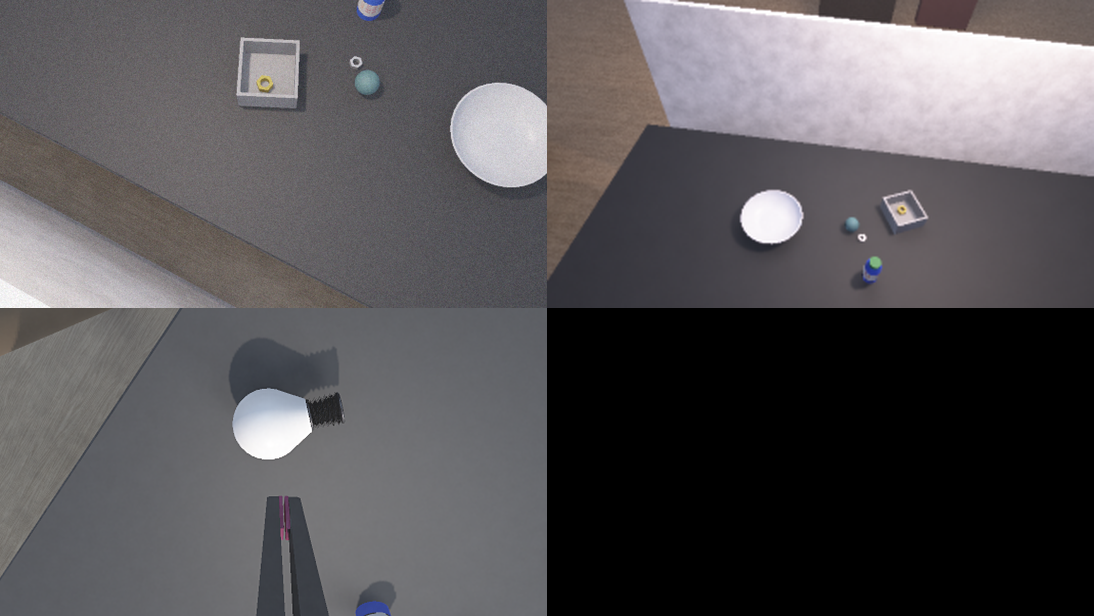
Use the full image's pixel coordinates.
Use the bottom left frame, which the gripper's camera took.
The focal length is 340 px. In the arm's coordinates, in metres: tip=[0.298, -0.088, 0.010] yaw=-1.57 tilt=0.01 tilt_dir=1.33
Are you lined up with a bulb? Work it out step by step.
Bulb: pixel (280, 421)
Where the gripper would land: (279, 407)
Offset right in the picture ≈ 0.001 m
Offset up in the picture ≈ -0.007 m
Picture right, in the arm's axes = (cos(yaw), sin(yaw)) = (cos(-1.57), sin(-1.57)) = (0.001, -1.000)
Picture up, in the arm's axes = (-sin(yaw), cos(yaw)) = (1.000, 0.001)
Move = offset right × picture right + offset up × picture up = 0.001 × (0.001, -1.000) + (-0.007) × (1.000, 0.001) = (-0.007, -0.001) m
New position = tip + move = (0.298, -0.088) + (-0.007, -0.001) = (0.291, -0.089) m
Length of the move = √((-0.007)² + (-0.001)²) = 0.007 m
Lined up (within 0.02 m)? 0.007 < 0.02, so yes
